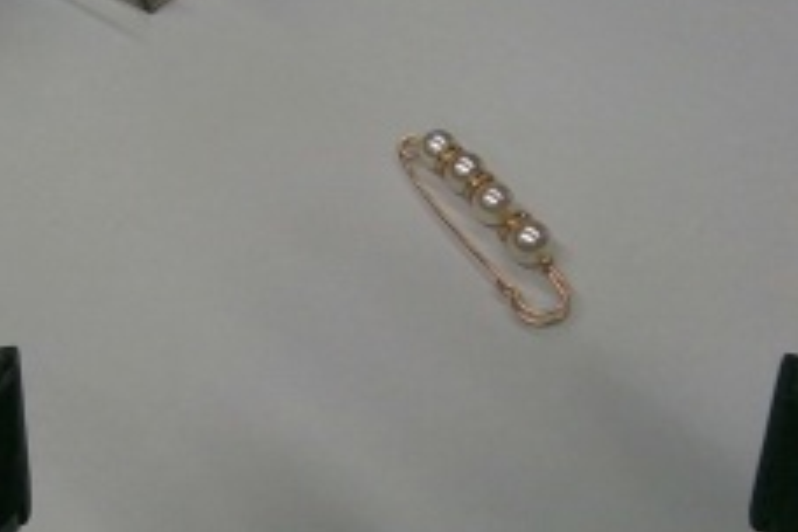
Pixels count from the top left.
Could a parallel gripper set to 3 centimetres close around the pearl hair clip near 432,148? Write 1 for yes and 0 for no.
1
